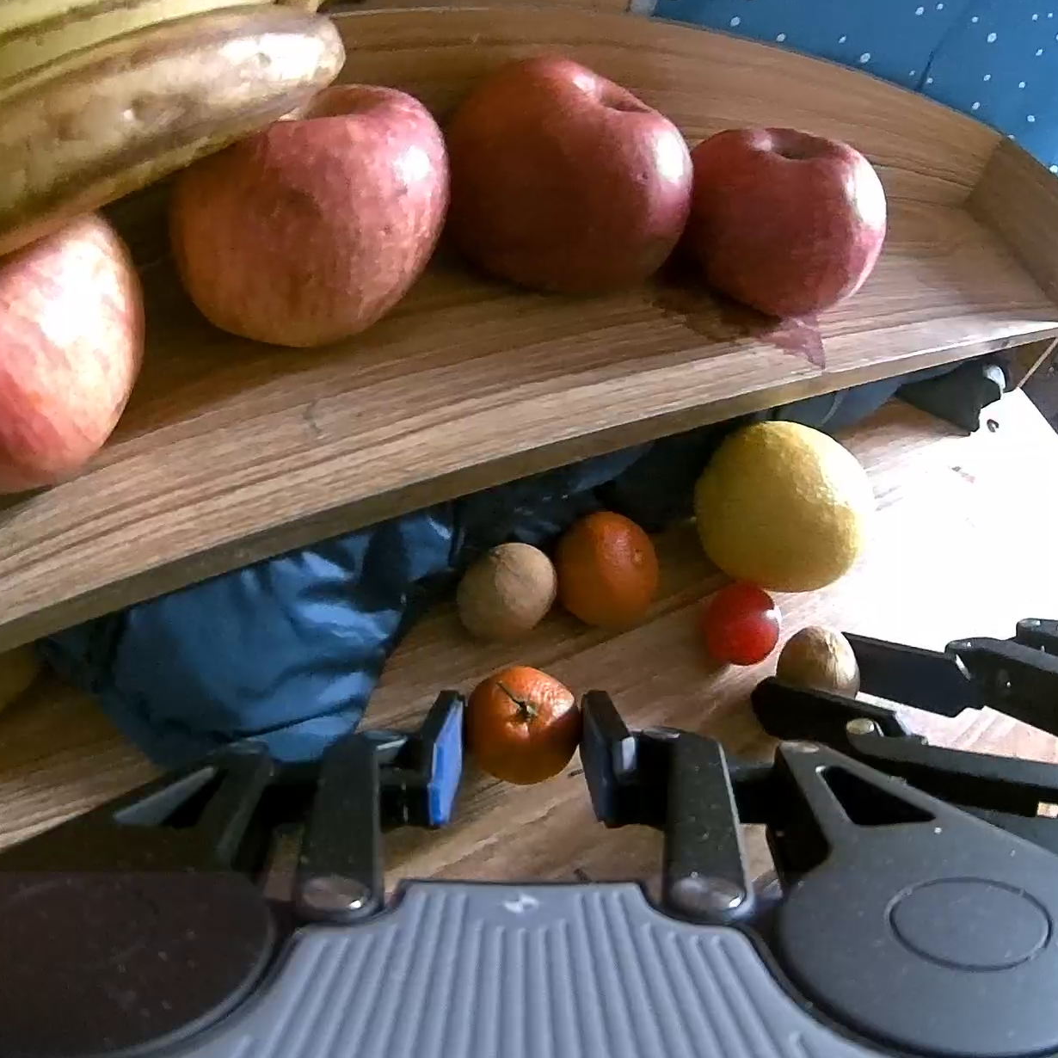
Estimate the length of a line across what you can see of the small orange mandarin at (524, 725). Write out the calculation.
Real span ~ 2.7 cm
Edge pixels: (524, 666), (524, 784)
Span in pixels = 784 - 666 = 118 px
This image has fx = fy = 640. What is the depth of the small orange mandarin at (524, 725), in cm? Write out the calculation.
Depth = focal length * real span / span in pixels = 640 * 2.7 / 118 = 14.6 cm
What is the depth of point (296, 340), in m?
0.130
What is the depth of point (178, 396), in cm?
13.1
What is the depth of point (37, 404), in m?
0.088
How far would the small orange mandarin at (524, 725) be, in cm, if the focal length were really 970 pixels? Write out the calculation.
Depth = focal length * real span / span in pixels = 970 * 2.7 / 118 = 22.2 cm
